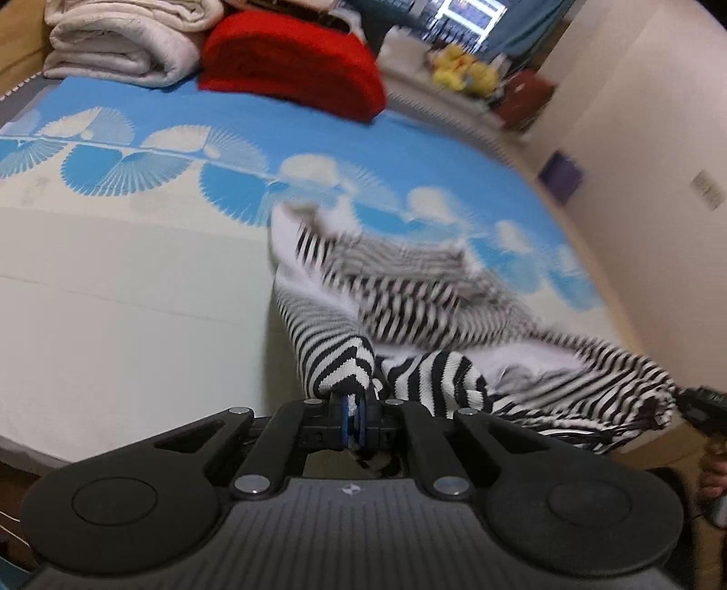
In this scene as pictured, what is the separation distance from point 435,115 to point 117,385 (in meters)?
1.572

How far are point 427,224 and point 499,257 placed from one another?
211 mm

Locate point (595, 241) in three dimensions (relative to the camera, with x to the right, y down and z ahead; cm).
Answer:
(114.3, -30.6, 130.0)

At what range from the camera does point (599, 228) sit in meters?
1.281

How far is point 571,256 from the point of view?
3.340ft

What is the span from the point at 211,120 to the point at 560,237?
1191 millimetres

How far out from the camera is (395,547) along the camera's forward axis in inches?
1.73

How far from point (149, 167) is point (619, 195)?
5.762ft

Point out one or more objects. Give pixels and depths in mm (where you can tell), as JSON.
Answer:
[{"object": "blue-and-cream patterned bedspread", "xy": [136, 272], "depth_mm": 367}, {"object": "black-and-white striped knit garment", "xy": [409, 291]}]

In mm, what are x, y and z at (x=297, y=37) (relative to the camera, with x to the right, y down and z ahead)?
(-153, -698, 666)

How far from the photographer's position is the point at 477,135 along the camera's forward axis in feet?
4.826

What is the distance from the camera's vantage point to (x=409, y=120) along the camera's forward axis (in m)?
1.136

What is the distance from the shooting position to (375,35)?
861 mm

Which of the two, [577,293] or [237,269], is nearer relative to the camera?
[237,269]

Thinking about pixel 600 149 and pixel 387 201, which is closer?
pixel 387 201

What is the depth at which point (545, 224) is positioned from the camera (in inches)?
42.89

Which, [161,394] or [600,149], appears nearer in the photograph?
[161,394]

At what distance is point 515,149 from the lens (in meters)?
1.543
